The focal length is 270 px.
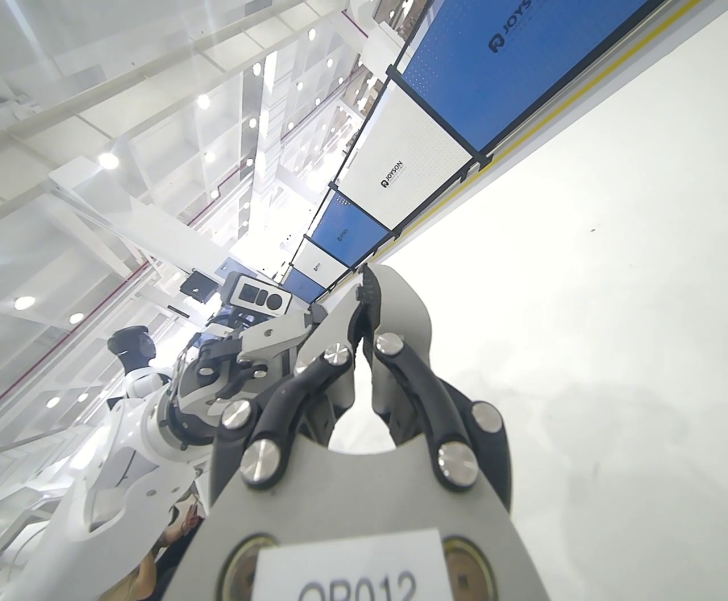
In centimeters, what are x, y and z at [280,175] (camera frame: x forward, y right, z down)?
(631.1, -218.7, -277.6)

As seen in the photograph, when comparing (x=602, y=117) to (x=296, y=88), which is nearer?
(x=602, y=117)

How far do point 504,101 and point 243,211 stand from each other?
6307 mm

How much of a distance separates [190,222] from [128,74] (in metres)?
2.702

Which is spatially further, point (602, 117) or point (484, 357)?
point (602, 117)

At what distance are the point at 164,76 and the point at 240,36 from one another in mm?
1869

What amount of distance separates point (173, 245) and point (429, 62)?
5296 mm

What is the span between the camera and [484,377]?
0.226 m

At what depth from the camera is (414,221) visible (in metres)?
2.974

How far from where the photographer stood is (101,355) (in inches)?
225.55

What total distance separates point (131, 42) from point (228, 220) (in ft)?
10.718

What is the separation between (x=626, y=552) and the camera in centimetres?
10.9

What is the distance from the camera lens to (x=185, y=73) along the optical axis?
4692 mm

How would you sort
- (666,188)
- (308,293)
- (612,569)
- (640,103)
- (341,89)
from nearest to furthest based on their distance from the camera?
1. (612,569)
2. (666,188)
3. (640,103)
4. (308,293)
5. (341,89)

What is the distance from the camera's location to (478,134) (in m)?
2.110

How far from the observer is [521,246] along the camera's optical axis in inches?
11.08

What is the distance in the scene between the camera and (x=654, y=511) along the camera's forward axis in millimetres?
110

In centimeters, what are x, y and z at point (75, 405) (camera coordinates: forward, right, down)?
(549.5, -646.0, 261.3)

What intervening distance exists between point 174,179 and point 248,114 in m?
2.363

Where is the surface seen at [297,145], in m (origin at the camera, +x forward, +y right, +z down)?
(6.303, -1.750, -3.488)

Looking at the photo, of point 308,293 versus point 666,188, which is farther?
point 308,293

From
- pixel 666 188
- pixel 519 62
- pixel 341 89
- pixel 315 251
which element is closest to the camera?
pixel 666 188

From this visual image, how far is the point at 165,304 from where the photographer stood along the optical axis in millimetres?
5952
